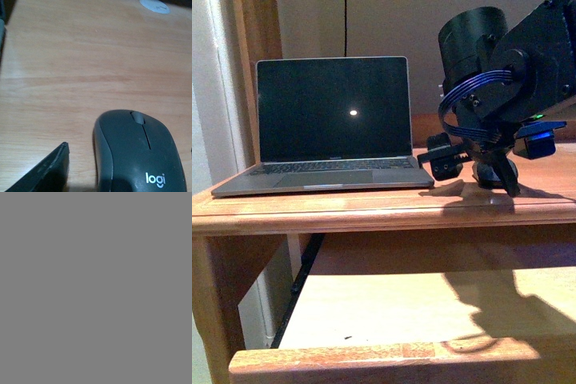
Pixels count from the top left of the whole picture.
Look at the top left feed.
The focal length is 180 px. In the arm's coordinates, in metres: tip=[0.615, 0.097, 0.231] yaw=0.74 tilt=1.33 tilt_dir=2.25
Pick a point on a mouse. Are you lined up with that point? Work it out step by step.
Mouse: pixel (139, 166)
Spot straight below the gripper: (122, 160)
Gap right in the image ~ 0.010 m
Gap up in the image ~ -0.004 m
Image right, in the arm's axes = (cos(yaw), sin(yaw)) = (cos(0.74), sin(0.74)) = (0.738, 0.674)
Image up, in the arm's axes = (-sin(yaw), cos(yaw)) = (-0.674, 0.738)
Move = gap right * image right + gap up * image up = 0.010 * (0.738, 0.674) + (-0.004) * (-0.674, 0.738) = (0.010, 0.004) m
New position = tip + move = (0.615, 0.097) + (0.010, 0.004) = (0.625, 0.101) m
Length of the move = sqrt(0.010**2 + 0.004**2) = 0.011 m
Lined up (within 0.02 m)? 0.011 < 0.02, so yes
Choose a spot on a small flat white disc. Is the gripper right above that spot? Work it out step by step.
Small flat white disc: pixel (154, 5)
Spot straight below the gripper: (122, 160)
Gap right in the image ~ 0.084 m
Gap up in the image ~ 0.386 m
Image right, in the arm's axes = (cos(yaw), sin(yaw)) = (cos(0.74), sin(0.74)) = (0.738, 0.674)
Image up, in the arm's axes = (-sin(yaw), cos(yaw)) = (-0.674, 0.738)
Move = gap right * image right + gap up * image up = 0.084 * (0.738, 0.674) + 0.386 * (-0.674, 0.738) = (-0.198, 0.341) m
New position = tip + move = (0.615, 0.097) + (-0.198, 0.341) = (0.417, 0.438) m
Length of the move = sqrt((-0.198)**2 + 0.341**2) = 0.394 m
Lined up (within 0.02 m)? 0.394 >= 0.02, so no
